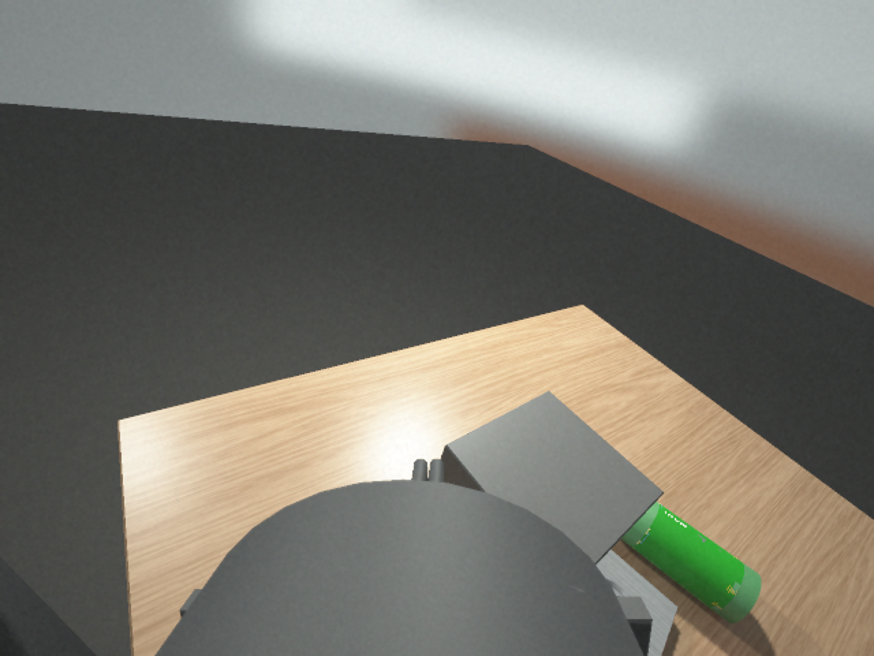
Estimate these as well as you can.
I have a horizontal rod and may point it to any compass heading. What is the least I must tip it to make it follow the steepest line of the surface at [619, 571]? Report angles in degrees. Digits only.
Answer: 0
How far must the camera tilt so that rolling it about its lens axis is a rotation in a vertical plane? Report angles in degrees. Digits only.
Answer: 36
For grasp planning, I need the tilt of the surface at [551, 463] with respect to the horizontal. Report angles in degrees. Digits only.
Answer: 0
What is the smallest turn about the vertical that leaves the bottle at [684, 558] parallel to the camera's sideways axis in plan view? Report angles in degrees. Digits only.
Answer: 40
